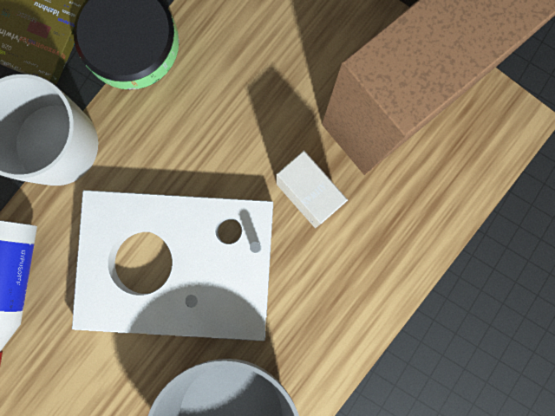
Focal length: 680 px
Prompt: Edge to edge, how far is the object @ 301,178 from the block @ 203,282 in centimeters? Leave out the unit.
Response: 1.3

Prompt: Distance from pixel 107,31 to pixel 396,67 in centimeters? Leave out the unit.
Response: 27.5

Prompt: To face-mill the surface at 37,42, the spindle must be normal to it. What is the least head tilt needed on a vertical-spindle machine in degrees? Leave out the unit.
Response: 0

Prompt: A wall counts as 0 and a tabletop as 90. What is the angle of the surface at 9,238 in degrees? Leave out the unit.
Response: 55

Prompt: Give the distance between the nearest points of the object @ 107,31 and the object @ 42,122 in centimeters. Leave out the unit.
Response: 3.0

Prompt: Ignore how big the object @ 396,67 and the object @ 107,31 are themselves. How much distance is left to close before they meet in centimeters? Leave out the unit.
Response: 14.1

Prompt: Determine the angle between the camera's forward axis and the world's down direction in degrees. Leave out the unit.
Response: 4

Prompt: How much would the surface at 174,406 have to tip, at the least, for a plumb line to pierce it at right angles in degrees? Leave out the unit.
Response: 79

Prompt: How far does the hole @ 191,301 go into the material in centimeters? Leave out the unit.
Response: 0.5

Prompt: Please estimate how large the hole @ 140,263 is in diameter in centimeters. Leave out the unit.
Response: 5.4

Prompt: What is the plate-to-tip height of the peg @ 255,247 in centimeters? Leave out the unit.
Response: 2.8

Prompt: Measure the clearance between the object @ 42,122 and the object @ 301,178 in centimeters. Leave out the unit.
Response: 15.6

